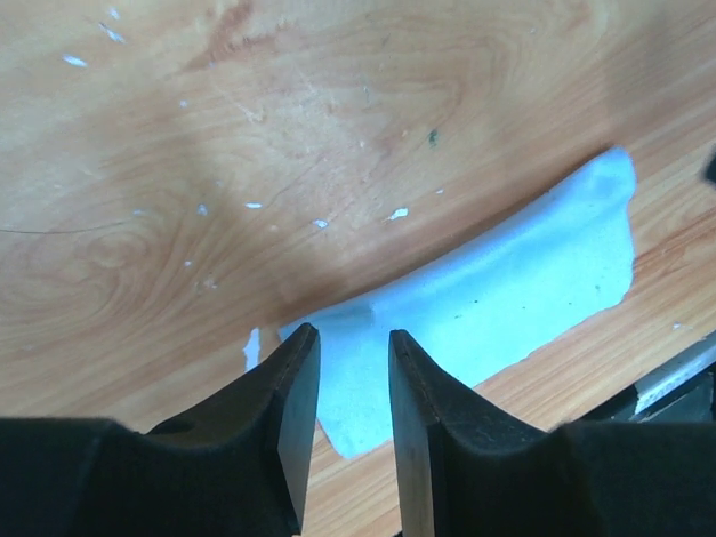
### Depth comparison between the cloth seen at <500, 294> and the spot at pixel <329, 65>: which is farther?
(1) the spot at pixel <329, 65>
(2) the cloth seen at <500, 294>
2

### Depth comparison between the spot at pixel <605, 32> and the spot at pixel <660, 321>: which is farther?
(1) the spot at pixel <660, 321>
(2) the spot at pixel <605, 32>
1

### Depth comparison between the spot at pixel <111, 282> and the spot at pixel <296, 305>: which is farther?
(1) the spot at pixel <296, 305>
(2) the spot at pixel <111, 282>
1

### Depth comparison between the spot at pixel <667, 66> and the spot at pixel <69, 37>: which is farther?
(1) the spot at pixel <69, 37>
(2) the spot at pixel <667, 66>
2

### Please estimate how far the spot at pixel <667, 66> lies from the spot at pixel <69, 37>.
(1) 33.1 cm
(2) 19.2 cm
2

